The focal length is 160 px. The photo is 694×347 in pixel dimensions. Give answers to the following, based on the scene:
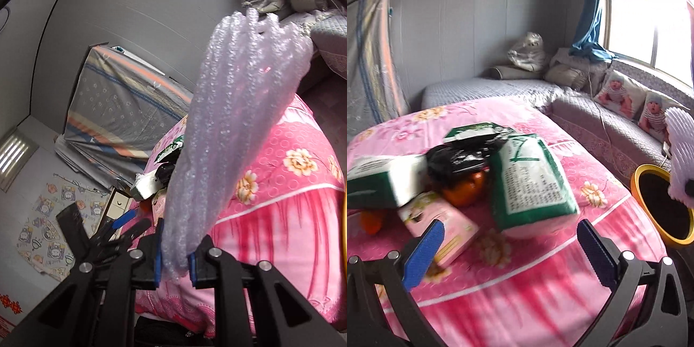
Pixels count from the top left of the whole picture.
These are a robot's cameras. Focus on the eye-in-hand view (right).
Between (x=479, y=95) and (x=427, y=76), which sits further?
(x=427, y=76)

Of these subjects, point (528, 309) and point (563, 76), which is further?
point (563, 76)

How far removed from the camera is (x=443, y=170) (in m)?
0.20

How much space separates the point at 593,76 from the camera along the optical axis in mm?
1338

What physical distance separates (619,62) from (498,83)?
1248mm

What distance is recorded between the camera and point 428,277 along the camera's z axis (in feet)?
0.45

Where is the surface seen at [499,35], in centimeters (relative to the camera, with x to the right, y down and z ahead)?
(-21.9, -162.3, 141.7)

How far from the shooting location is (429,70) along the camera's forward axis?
1.31 metres

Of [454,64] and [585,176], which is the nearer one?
[585,176]

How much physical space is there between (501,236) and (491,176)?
0.259ft

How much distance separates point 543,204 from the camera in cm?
16.7

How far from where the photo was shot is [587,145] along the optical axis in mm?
989

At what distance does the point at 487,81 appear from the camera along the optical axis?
1418 mm

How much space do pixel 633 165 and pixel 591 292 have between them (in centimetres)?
81.9

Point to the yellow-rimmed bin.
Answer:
(662,203)

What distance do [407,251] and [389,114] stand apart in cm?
145.0

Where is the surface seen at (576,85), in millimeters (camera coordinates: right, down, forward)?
(566, -867, 1400)

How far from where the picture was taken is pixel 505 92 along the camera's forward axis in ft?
3.61
